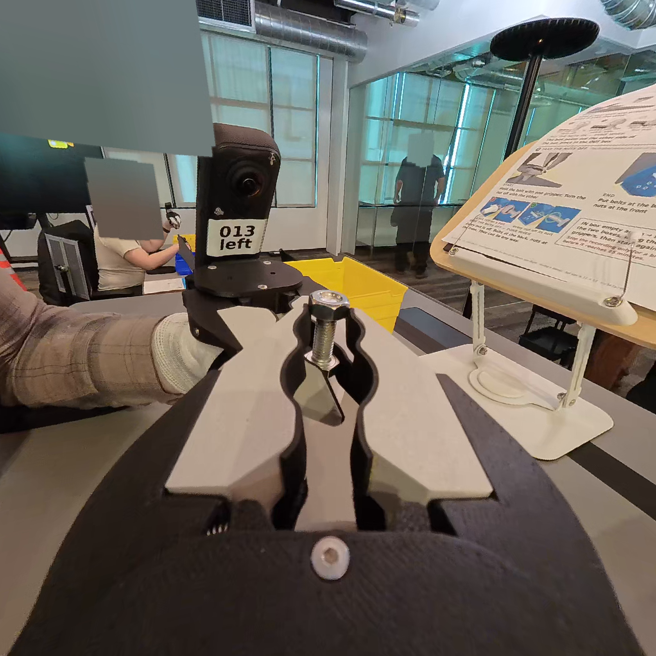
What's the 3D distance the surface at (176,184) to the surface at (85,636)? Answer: Close to 548 cm.
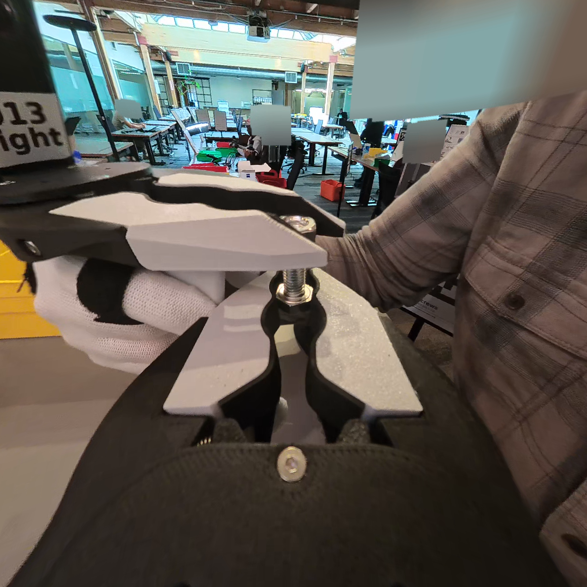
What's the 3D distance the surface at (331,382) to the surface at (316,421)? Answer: Close to 23 cm.
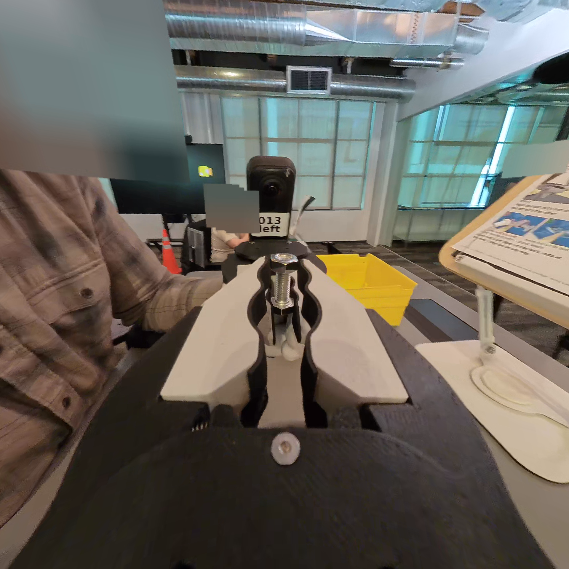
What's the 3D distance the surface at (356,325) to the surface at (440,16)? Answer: Close to 413 cm.
